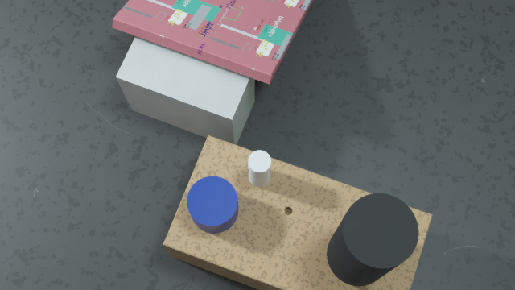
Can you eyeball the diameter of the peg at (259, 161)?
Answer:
~1.1 cm
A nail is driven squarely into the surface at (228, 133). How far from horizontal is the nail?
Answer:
~0°
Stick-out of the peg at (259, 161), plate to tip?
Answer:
~2.9 cm
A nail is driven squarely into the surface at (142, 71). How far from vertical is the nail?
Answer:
~0°
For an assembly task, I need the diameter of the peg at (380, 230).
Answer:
~3.1 cm
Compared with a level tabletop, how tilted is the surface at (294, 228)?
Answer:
~0°
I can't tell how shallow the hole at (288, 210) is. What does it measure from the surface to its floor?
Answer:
~0.5 cm
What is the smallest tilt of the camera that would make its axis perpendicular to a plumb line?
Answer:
~73°
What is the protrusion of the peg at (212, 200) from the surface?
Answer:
~2.0 cm
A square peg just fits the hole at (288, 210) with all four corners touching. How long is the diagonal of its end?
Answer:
~0.4 cm
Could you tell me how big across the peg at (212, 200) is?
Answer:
~2.4 cm
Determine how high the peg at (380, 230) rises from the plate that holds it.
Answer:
~6.7 cm
